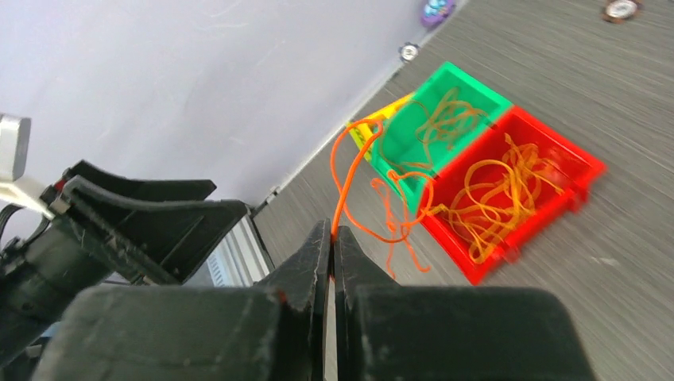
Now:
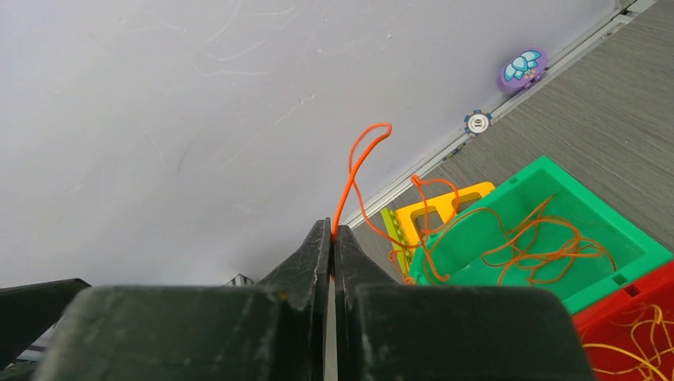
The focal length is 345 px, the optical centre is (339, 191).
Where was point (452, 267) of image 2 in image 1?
[400, 150]
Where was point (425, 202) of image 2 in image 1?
[376, 113]
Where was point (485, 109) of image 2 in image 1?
[413, 41]
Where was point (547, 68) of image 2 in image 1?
[453, 5]
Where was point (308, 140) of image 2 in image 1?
[283, 77]
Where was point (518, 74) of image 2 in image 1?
[434, 11]
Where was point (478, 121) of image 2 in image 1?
[409, 51]
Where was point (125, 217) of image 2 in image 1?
[146, 153]
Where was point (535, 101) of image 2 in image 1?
[446, 30]
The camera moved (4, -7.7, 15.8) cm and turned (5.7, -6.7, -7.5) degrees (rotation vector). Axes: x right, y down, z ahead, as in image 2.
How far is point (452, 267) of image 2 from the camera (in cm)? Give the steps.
Same point in image 1: (400, 150)
Lens distortion: small
With the camera's turn undone = (400, 150) rotated by (-5.7, 6.7, 7.5) degrees = (445, 195)
Parallax in y = 195 - 267 = -72 px
Pixels from centre = 195 - 191 = 4 px
Depth = (focal length * move down - pixels from centre * move ahead) / parallax = (345 * (-7.7) - 4 * 15.8) / (-72) = (-2656.5 - 63.2) / (-72) = -2719.7 / (-72) = 37.8 cm
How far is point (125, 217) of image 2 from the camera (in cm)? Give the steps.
Same point in image 1: (146, 153)
Lens distortion: small
With the camera's turn undone = (146, 153) rotated by (-5.7, 6.7, 7.5) degrees = (201, 168)
Parallax in x = 201 - 125 = 76 px
Pixels from centre = 201 - 339 = -138 px
Depth = (focal length * move right - pixels from centre * move ahead) / parallax = (345 * 4 - (-138) * 15.8) / 76 = (1380 - (-2180.4)) / 76 = 3560.4 / 76 = 46.8 cm
